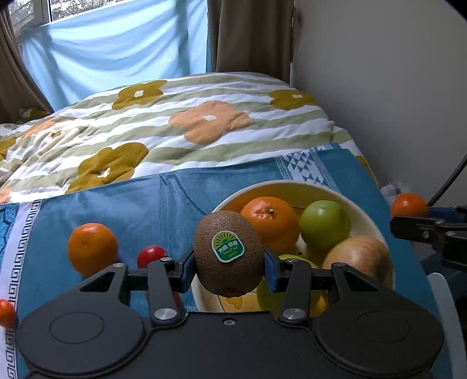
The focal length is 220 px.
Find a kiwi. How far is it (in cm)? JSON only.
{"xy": [228, 253], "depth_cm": 12.2}
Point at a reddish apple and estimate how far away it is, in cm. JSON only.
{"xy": [360, 256], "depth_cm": 14.0}
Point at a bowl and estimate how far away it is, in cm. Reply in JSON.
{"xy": [358, 223], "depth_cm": 21.5}
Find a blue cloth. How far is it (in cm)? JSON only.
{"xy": [163, 198], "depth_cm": 26.8}
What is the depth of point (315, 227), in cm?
19.2
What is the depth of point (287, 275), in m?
0.101
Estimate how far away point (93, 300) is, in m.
0.060
